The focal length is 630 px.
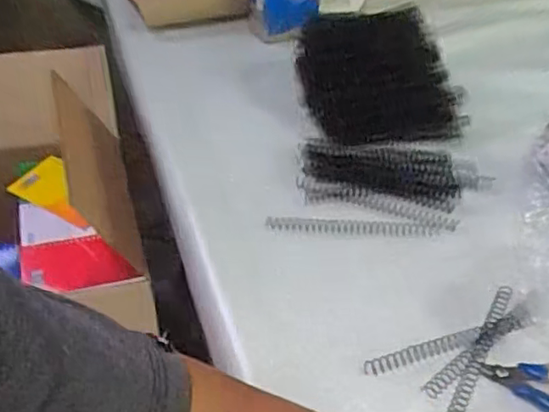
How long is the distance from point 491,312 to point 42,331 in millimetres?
381

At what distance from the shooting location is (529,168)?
2.095 ft

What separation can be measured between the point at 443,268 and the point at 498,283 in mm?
49

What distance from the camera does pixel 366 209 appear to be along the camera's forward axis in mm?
616

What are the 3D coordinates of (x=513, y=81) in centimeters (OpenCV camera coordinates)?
(31.5, -16.4, 83.1)

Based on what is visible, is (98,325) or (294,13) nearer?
(98,325)

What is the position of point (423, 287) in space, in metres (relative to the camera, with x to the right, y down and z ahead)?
(0.129, 0.070, 0.540)

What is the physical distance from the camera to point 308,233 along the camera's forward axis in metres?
0.596

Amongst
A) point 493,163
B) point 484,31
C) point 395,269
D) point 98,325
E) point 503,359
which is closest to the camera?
point 98,325

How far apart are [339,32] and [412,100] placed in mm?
119

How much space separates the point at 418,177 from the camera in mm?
644

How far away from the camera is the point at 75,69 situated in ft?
2.885

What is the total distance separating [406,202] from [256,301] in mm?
183

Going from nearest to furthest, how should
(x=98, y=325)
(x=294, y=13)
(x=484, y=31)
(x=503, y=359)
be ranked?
(x=98, y=325) < (x=503, y=359) < (x=294, y=13) < (x=484, y=31)

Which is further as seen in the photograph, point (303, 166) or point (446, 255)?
point (303, 166)

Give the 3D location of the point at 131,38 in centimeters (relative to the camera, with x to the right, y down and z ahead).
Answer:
(-21.4, -25.0, 95.6)

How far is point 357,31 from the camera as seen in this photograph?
0.734 m

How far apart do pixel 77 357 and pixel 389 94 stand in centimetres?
55.2

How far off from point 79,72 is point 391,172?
1.565 ft

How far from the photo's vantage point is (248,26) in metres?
0.883

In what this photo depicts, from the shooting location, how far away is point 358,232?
60.8 centimetres

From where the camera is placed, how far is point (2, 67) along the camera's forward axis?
0.874m

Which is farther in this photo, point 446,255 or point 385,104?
point 385,104
